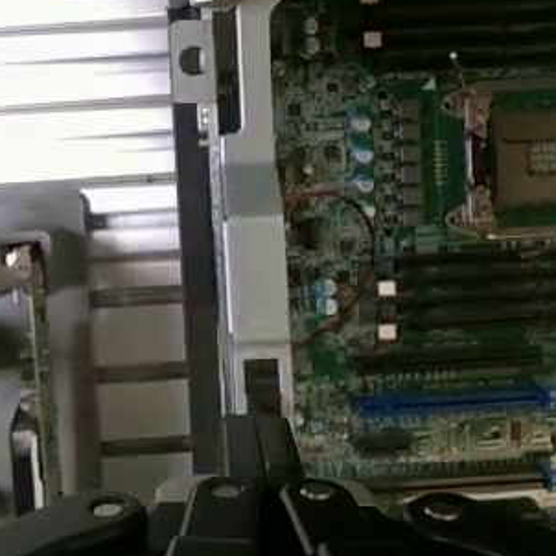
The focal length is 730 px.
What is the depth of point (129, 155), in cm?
36.9
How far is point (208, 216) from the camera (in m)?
0.351
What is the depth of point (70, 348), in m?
0.371
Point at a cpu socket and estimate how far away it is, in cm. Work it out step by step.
Pixel: (547, 144)
Edge pixels: (540, 80), (545, 237)
Apparent span = √((545 - 540)² + (237 - 80)²) = 157 px
Real span ≈ 7.7 cm
Distance = focal length × real span / apparent span = 730 × 7.7 / 157 = 35.8 cm
